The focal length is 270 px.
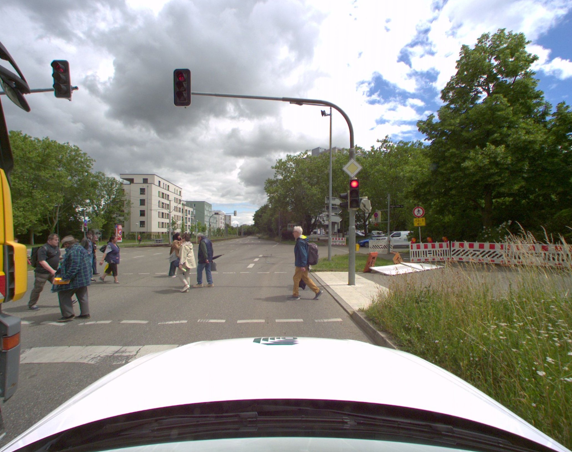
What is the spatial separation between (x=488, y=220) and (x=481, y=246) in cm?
316

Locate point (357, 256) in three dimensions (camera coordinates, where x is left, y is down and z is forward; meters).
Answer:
(-4.25, 1.85, 16.51)

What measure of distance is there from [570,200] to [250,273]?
48.5 ft

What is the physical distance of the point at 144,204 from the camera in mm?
69596

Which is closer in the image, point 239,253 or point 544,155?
point 544,155

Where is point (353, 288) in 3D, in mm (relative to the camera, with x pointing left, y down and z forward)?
(-1818, 1694, 7447)

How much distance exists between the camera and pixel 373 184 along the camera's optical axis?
35047 millimetres

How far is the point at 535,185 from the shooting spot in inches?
523

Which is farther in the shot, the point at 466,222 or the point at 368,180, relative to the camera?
the point at 368,180

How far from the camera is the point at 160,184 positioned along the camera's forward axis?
75848 millimetres

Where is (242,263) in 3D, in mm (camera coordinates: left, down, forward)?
(2316, 1956, 14014)

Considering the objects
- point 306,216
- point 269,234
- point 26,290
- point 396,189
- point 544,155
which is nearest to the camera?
point 26,290

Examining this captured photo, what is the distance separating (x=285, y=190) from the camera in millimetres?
44236

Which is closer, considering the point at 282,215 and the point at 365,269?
the point at 365,269

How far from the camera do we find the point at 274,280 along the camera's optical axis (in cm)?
904

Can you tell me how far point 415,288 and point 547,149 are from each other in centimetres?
1392

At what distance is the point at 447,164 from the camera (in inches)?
594

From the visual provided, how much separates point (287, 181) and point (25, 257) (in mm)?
42346

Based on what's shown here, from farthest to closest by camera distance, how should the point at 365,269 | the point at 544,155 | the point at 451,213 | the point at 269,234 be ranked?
the point at 269,234 → the point at 451,213 → the point at 544,155 → the point at 365,269

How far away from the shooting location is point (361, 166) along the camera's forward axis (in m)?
8.04

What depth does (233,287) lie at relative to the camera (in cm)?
789

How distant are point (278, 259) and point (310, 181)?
3087cm

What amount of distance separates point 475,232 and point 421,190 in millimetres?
3944
